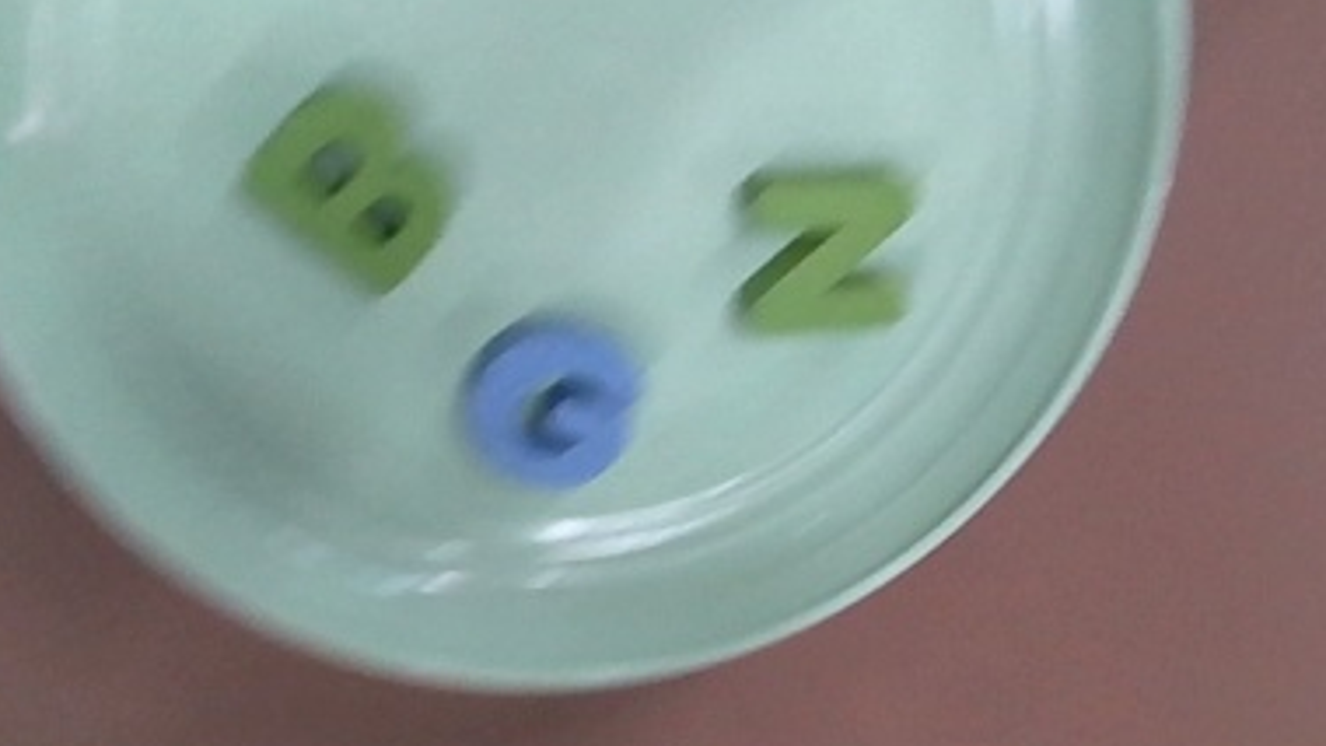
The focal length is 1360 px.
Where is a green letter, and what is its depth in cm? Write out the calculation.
Position in the image: (334, 176)
Edge pixels: (288, 117), (424, 253)
Span in pixels = sqrt((424 - 288)^2 + (253 - 117)^2) = 192 px
Real span ≈ 3.1 cm
Depth = focal length * real span / span in pixels = 1360 * 3.1 / 192 = 22.0 cm
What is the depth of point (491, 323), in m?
0.242
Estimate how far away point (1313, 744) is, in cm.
34.7
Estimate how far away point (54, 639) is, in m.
0.250
